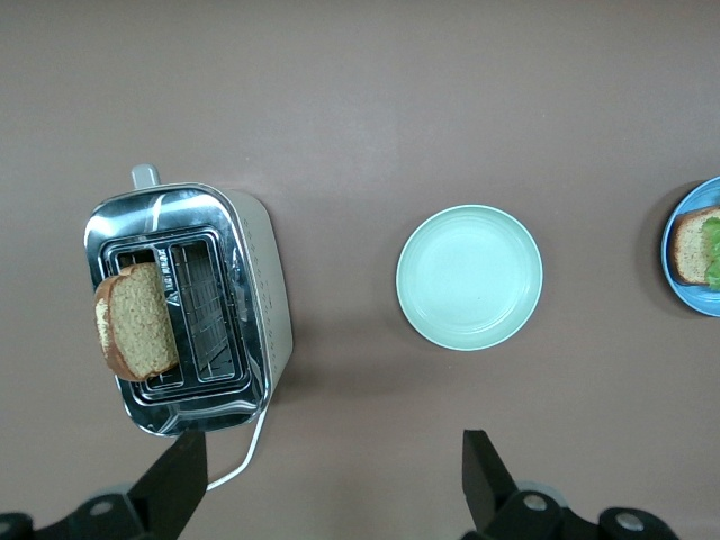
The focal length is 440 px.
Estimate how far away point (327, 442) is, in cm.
63.8
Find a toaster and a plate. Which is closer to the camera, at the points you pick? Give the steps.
Toaster: pixel (208, 239), depth ≈ 41.2 cm
Plate: pixel (468, 281), depth ≈ 60.5 cm
Depths: 41.2 < 60.5
Closer to the camera: toaster
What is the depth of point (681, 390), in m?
0.637
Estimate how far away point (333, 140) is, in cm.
57.8
